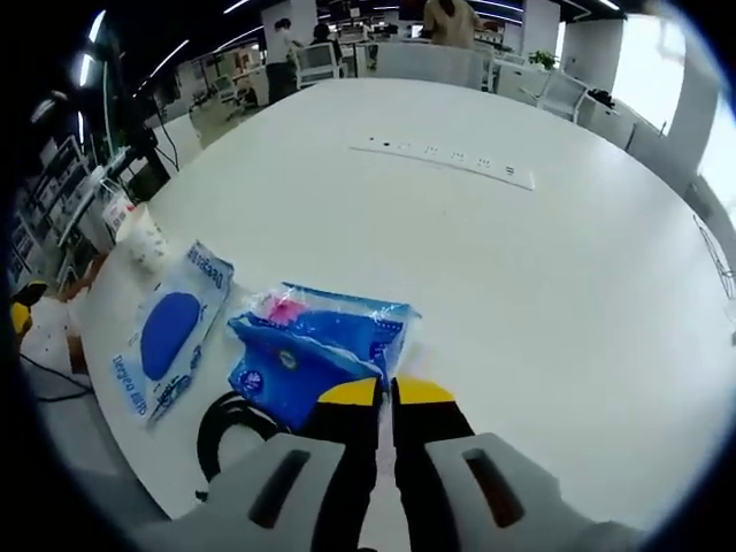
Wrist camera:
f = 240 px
In this image, is the spot at (307, 202) over 200mm away from the camera?
Yep.
So which is further, the spot at (253, 424) or the spot at (227, 97)? Use a full sentence.
As for the spot at (253, 424) and the spot at (227, 97), the farther away is the spot at (227, 97).
what depth is the spot at (253, 262) at
Use a full sentence.
From where the picture was taken, the spot at (253, 262) is about 271mm away.
Is it the spot at (455, 282) or the spot at (441, 94) that's closer to the camera? Use a full sentence.
Of the spot at (455, 282) and the spot at (441, 94), the camera is closer to the spot at (455, 282).
What distance separates the spot at (542, 201) from the camera? Use a full sentence.
From the viewpoint of this photo, the spot at (542, 201) is 310mm away.
distance from the spot at (307, 202) to the spot at (253, 424)? Use a full sentence.
A string stretched from the spot at (307, 202) to the spot at (253, 424) would measure 282mm.
Estimate the true distance between the spot at (441, 94) and the spot at (455, 282). Use a full sentence.
The spot at (441, 94) and the spot at (455, 282) sit about 708mm from each other.
